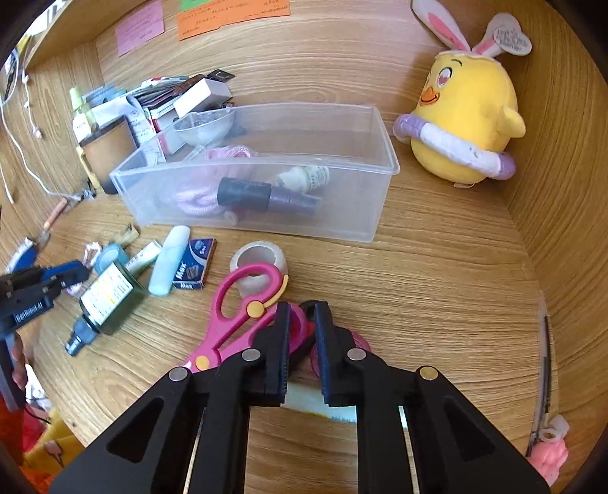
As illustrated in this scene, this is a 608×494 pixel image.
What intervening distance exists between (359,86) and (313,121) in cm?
12.5

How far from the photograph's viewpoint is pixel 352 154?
280mm

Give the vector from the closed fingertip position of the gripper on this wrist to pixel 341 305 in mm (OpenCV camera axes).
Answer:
(27, 0, 28)

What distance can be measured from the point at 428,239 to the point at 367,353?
154mm

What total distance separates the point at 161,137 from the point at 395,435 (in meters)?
0.326

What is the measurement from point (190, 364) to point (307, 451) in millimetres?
82

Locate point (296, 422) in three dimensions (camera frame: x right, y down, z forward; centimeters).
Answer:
(-0.2, 9.6, 10.7)

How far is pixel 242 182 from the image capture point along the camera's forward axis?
16.3cm

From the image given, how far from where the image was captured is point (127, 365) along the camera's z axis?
127 millimetres

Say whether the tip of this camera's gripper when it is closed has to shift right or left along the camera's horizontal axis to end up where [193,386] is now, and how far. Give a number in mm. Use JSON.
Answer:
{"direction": "left", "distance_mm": 37}

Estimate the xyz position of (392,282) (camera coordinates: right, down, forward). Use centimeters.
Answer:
(6.9, 2.3, 16.5)

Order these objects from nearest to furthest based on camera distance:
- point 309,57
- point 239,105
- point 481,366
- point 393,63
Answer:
point 481,366, point 393,63, point 309,57, point 239,105

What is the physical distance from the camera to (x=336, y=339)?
8.6 cm

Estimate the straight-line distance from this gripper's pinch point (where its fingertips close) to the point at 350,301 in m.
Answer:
0.045

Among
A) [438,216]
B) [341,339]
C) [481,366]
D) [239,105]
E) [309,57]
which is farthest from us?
[239,105]

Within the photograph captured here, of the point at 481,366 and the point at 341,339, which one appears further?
the point at 481,366

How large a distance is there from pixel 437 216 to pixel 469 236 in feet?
0.132

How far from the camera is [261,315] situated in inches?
4.69

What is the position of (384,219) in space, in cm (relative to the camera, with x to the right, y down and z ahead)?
(8.0, -3.1, 20.9)

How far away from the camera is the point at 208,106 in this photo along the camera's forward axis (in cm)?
30.9

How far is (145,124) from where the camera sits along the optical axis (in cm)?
28.1

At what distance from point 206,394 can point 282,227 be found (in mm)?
150

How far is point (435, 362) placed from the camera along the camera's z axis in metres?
0.122

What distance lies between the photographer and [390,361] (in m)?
0.127

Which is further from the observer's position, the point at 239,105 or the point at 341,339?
the point at 239,105

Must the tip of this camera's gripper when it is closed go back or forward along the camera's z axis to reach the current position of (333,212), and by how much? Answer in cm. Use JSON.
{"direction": "forward", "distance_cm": 4.3}
